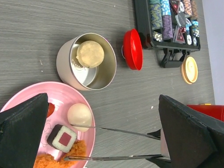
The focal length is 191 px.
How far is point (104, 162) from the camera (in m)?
0.45
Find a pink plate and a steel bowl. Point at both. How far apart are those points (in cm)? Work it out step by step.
Pink plate: at (66, 95), depth: about 38.4 cm
Steel bowl: at (66, 61), depth: about 35.3 cm
Difference in the image plane: about 6.5 cm
Depth difference = 38.4 - 35.3 = 3.1 cm
Total distance = sqrt(difference in the image plane^2 + depth difference^2) = sqrt(6.5^2 + 3.1^2) = 7.2 cm
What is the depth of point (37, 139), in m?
0.13
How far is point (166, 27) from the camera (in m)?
0.58
